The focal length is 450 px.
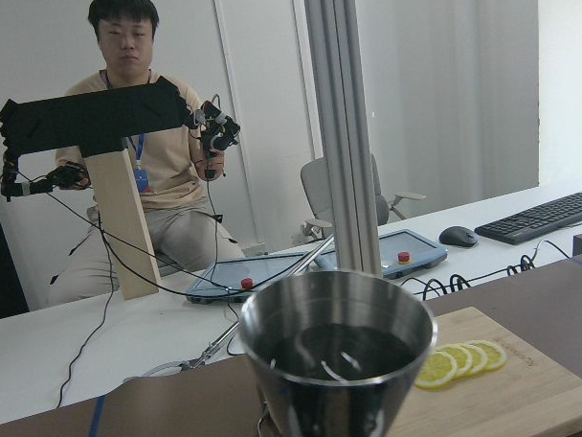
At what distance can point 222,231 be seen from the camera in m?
1.56

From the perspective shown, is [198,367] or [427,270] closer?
[198,367]

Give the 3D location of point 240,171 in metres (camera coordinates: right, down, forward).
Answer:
(-0.288, -0.272, 2.557)

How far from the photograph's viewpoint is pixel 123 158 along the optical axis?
1144 mm

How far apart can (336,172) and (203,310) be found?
61.0 cm

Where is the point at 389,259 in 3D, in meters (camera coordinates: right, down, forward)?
(0.246, 0.102, 1.115)

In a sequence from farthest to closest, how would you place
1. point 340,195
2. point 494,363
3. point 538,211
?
point 538,211
point 340,195
point 494,363

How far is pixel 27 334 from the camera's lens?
1110 mm

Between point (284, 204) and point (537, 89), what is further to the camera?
point (284, 204)

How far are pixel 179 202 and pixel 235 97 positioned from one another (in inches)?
40.46

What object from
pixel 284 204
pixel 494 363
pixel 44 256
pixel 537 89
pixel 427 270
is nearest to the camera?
pixel 494 363

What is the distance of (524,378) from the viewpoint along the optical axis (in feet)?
1.63

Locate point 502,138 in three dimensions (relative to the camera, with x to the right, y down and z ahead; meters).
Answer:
(1.166, -0.442, 2.447)

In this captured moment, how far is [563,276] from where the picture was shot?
73.5cm

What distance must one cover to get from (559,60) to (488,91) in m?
0.38

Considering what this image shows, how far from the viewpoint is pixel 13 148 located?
3.544ft

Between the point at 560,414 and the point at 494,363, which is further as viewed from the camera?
the point at 494,363

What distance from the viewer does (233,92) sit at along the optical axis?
245.3cm

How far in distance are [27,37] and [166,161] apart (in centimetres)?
116.1

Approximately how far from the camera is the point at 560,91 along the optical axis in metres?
2.20

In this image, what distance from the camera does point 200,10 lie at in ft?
7.62

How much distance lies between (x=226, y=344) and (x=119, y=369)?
0.713ft

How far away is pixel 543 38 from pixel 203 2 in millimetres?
1693
